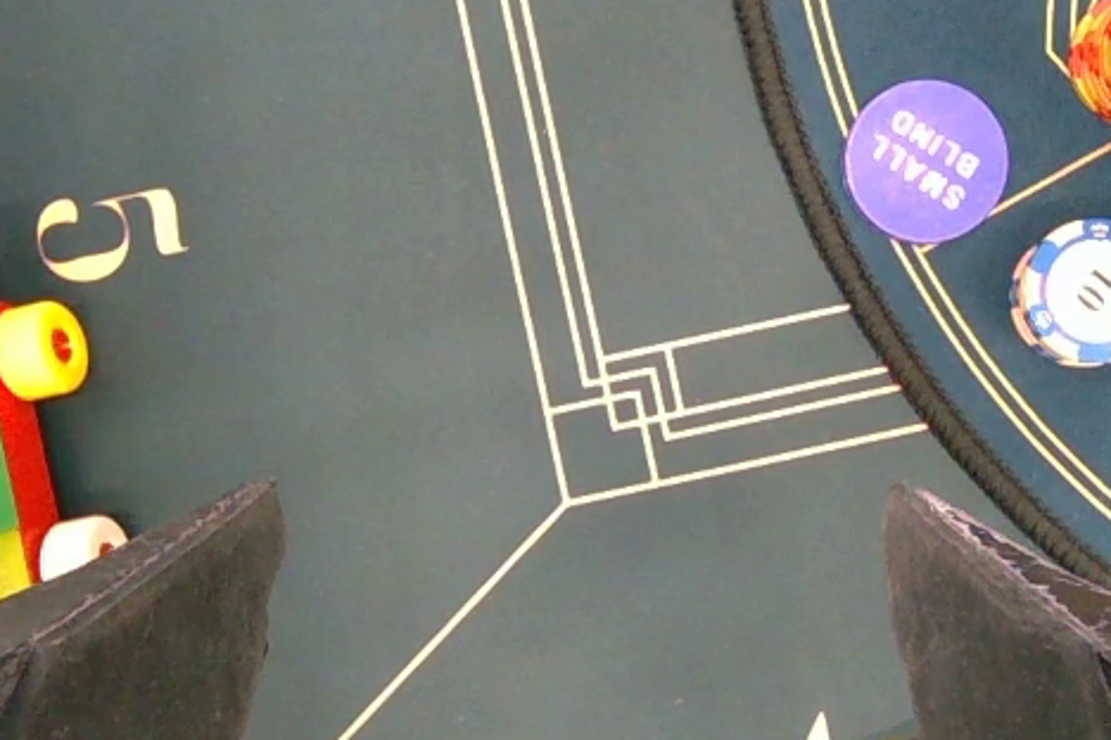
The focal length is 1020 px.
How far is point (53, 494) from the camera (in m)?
0.302
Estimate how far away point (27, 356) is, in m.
0.287
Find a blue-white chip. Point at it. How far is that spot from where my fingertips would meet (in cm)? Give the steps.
Where the fingertips would meet: pixel (580, 506), depth ~ 14.8 cm
Blue-white chip: pixel (1090, 283), depth ~ 28.0 cm
Forward = object depth - fingertip depth = 28.0 - 14.8 = 13.2 cm
Right of the fingertips ~ 13.3 cm
Down from the fingertips ~ -3.9 cm
Total distance = sqrt(forward**2 + right**2 + down**2) = sqrt(13.2**2 + 13.3**2 + (-3.9)**2) = 19.1 cm
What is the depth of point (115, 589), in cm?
10.1
